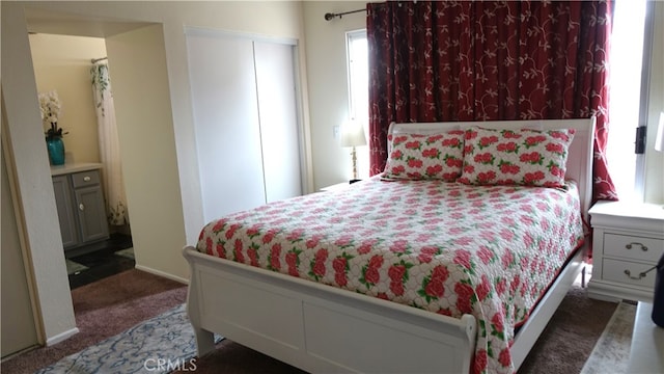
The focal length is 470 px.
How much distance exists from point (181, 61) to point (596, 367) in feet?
10.4

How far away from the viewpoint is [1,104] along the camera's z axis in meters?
2.50

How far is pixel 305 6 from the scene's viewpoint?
443 centimetres

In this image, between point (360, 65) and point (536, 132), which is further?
point (360, 65)

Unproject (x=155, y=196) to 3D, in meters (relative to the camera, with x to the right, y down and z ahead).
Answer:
(-1.38, 0.08, 3.68)

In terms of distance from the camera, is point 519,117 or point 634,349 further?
point 519,117

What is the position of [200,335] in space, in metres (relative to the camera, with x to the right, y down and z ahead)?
(-0.70, 0.79, 2.53)

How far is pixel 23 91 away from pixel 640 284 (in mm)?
3692

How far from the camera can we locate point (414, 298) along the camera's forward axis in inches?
67.4

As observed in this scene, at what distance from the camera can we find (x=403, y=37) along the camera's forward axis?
12.7ft

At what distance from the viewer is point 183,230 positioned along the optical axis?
355 centimetres

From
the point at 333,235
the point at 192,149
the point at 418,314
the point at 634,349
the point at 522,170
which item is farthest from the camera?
the point at 192,149

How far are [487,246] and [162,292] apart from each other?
250cm

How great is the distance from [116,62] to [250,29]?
1.09 meters

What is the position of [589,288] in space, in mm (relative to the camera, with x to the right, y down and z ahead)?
(1624, 637, 2965)

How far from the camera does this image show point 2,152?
8.30ft

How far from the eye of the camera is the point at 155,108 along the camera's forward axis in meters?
3.47

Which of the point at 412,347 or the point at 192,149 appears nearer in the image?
the point at 412,347

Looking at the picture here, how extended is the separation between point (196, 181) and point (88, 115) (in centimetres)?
203

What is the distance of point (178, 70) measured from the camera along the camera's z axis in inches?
134

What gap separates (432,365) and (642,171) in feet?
7.47

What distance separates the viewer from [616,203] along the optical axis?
3.05 meters

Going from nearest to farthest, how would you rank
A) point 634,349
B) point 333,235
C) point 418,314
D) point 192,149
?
point 634,349 < point 418,314 < point 333,235 < point 192,149
